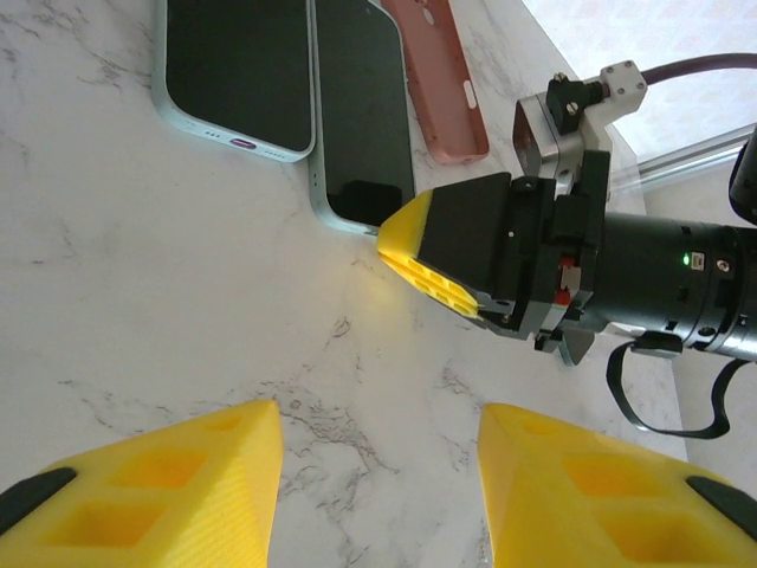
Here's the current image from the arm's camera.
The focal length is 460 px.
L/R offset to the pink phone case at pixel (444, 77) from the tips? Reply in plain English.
The lateral move that lines the hand up with the pink phone case at pixel (444, 77) is 0.044 m to the right.
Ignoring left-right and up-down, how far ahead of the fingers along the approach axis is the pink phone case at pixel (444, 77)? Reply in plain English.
Along where the gripper points, the separation between its tips and the pink phone case at pixel (444, 77) is 0.311 m.
